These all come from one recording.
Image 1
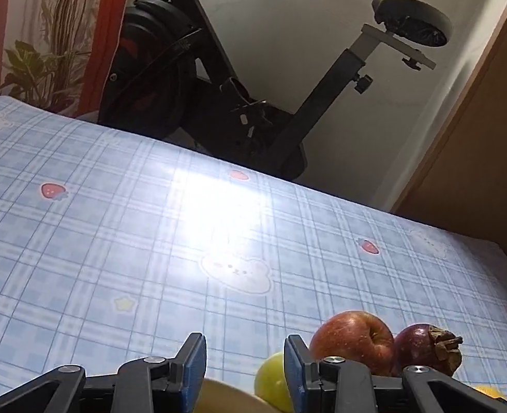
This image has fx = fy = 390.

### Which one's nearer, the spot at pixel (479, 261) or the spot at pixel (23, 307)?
The spot at pixel (23, 307), I think.

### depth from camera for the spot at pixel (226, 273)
Around 31 cm.

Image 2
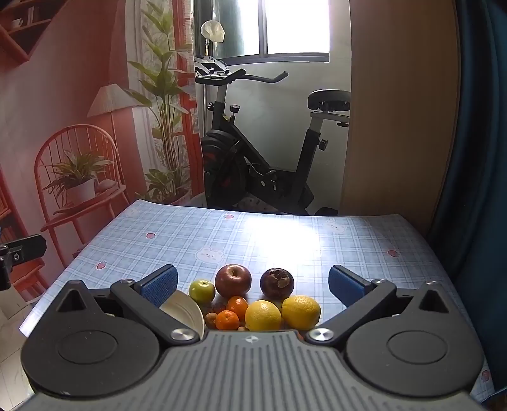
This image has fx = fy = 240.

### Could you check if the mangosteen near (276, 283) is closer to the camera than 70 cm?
Yes.

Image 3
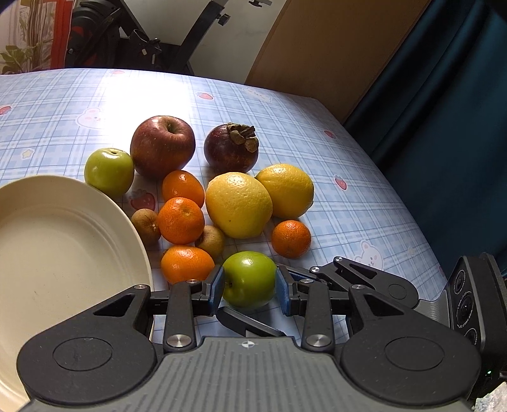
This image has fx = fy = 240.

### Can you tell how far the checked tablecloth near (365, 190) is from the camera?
It's about 36 cm away.

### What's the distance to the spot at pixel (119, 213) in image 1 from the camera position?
The camera is 32 cm from the spot at pixel (119, 213) in image 1.

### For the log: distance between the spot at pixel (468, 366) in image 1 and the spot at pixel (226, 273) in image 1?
It comes to 25 cm.

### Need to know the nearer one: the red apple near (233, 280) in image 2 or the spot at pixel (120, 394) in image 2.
The spot at pixel (120, 394) in image 2 is closer.

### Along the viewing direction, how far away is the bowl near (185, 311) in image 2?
Depth: 35 cm.

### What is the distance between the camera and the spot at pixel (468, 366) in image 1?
Depth: 31 cm.

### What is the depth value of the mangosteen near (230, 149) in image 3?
The mangosteen near (230, 149) in image 3 sits about 22 cm away.

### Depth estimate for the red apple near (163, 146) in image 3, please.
That's 18 cm.

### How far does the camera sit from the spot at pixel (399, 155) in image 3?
Looks like 47 cm.

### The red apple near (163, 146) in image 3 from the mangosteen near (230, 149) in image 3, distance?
Straight line: 7 cm.

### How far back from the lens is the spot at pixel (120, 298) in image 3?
Estimated at 8 cm.

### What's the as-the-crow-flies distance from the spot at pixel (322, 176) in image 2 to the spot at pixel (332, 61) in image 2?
Estimated: 64 cm.

